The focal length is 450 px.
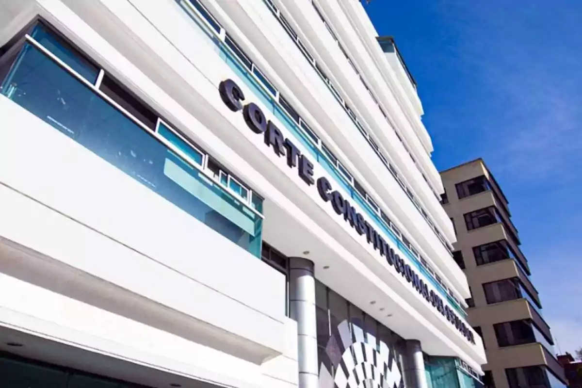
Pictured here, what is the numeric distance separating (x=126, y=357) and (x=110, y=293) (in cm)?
81

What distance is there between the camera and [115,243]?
5.80m

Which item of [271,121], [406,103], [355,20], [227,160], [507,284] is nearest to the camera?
[227,160]

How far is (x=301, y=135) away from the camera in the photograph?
1233 cm

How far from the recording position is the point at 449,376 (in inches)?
844

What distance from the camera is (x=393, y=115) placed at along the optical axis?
25516 millimetres

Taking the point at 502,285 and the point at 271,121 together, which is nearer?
the point at 271,121

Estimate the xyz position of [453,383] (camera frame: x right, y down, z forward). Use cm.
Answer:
(770, 899, 2134)

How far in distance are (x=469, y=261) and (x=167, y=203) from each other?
34.3 m

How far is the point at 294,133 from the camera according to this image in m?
12.0

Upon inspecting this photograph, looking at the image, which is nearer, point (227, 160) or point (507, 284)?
point (227, 160)

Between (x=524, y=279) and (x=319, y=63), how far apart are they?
2891cm

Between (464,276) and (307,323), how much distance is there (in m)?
20.7

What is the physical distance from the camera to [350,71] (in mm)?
19312

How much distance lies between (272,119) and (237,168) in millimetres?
2173

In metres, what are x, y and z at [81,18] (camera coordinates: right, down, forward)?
(-3.21, -2.69, 6.89)

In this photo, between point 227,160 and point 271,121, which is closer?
point 227,160

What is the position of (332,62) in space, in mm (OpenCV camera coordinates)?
(1638, -5202, 17812)

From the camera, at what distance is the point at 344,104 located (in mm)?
18438

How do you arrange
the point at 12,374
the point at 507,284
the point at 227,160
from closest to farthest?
1. the point at 12,374
2. the point at 227,160
3. the point at 507,284

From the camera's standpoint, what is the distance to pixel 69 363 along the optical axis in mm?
6043

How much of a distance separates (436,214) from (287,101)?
1787 cm

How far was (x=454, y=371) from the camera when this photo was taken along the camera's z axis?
2183 centimetres
